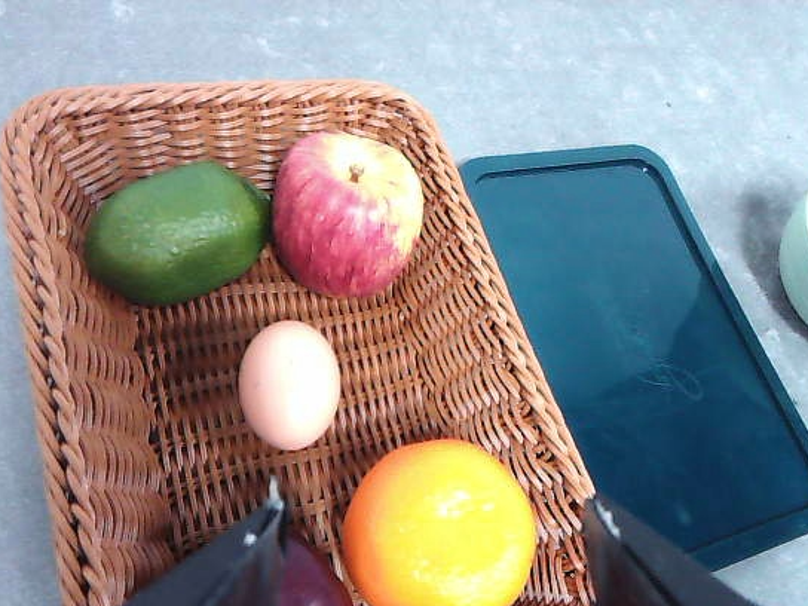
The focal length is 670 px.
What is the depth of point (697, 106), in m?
0.53
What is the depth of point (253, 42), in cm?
42.4
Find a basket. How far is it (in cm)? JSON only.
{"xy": [89, 418], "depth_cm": 25.0}
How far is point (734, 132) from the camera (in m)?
0.53
